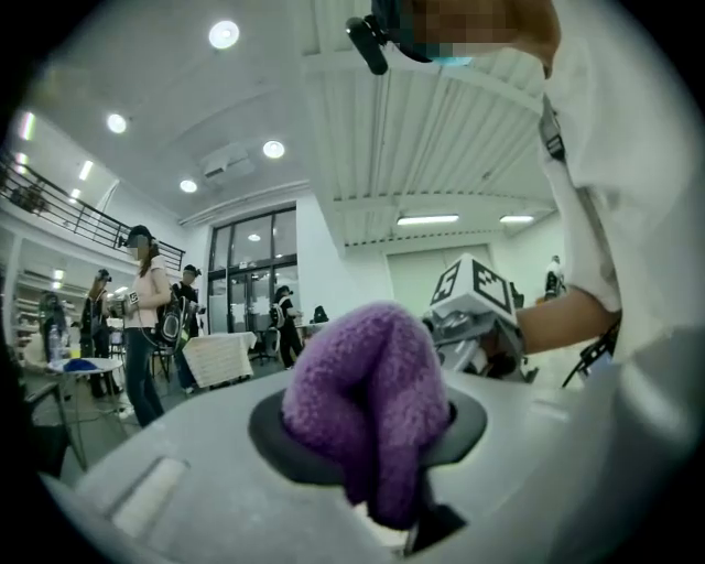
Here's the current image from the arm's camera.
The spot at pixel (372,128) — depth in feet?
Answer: 4.5ft
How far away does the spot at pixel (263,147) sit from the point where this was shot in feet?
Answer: 10.6ft
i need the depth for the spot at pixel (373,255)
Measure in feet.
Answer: 14.8ft
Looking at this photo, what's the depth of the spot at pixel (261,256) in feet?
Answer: 15.7ft
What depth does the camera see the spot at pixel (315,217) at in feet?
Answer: 15.3ft
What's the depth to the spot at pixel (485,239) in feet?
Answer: 15.5ft
